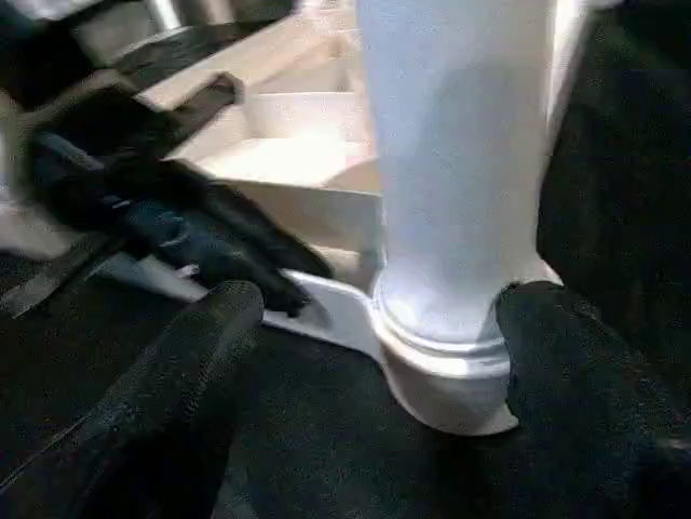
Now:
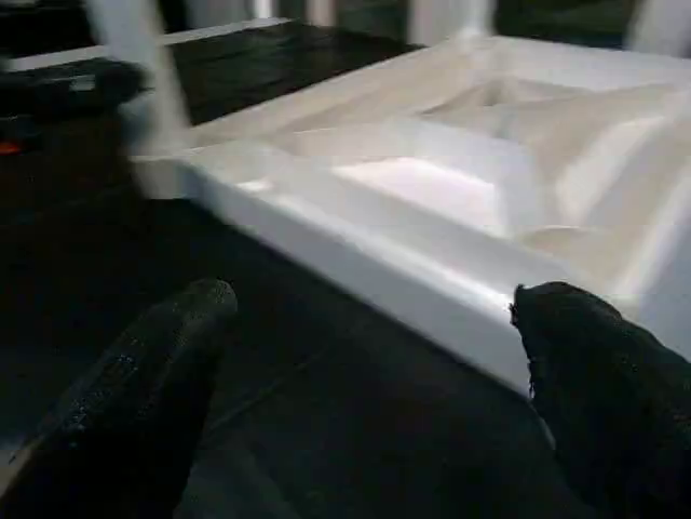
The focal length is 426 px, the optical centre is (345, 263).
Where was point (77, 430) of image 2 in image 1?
on the gripper
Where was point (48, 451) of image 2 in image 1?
on the gripper
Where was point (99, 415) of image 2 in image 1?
on the gripper
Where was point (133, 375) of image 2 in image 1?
on the gripper
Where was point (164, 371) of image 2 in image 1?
on the gripper
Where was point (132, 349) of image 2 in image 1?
on the gripper
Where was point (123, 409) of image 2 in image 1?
on the gripper
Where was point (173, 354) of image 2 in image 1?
on the gripper
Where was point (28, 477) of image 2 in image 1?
on the gripper
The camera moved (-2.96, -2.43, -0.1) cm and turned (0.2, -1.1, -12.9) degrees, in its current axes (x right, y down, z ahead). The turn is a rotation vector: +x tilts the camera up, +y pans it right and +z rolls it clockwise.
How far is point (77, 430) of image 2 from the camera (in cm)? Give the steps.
Same point in image 1: it moves with the camera, so can't triangulate
Depth by eye ≈ 5.9 cm
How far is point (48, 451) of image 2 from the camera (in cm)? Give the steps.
Same point in image 1: it moves with the camera, so can't triangulate
Depth by eye ≈ 5.7 cm
